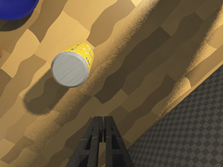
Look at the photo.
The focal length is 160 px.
To reach the can, the hand has to go left.
To aim directly at the can, the end effector must shift, in its own camera frame, up.
